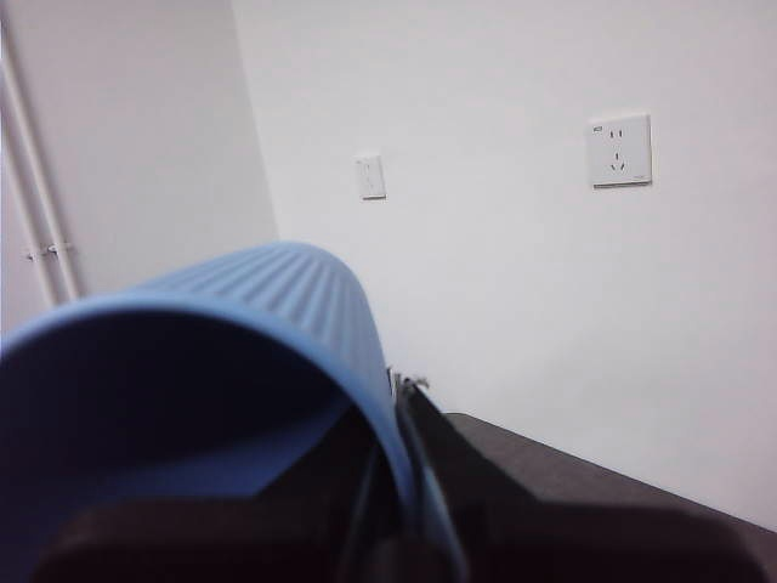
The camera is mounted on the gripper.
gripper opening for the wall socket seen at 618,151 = 8.1 cm.
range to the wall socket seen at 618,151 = 73.2 cm.
